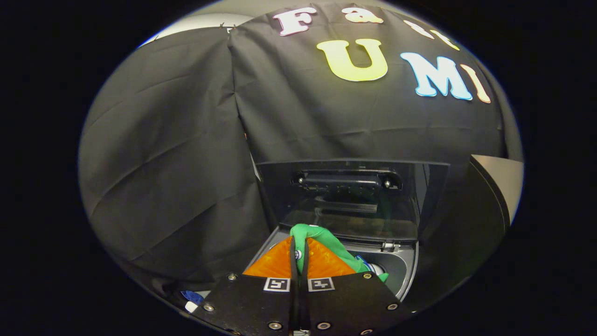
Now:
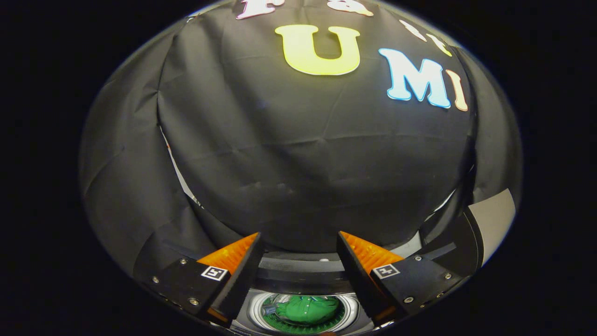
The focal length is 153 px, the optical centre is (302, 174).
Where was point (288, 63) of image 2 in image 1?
[334, 73]
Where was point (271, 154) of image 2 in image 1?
[329, 143]
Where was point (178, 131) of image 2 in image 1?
[254, 123]
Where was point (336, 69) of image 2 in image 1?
[371, 75]
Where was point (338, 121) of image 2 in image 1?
[379, 116]
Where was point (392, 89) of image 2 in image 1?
[419, 87]
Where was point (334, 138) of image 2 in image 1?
[377, 130]
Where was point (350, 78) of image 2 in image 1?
[383, 81]
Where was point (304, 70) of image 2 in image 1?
[347, 78]
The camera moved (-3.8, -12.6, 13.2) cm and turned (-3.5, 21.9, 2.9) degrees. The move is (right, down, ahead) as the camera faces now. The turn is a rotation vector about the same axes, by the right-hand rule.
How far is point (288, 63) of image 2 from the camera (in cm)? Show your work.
In image 1: (334, 73)
Lens distortion: too large to triangulate
Estimated depth ≈ 38.6 cm
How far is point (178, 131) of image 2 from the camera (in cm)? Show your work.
In image 1: (254, 123)
Lens distortion: too large to triangulate
Estimated depth ≈ 39.1 cm
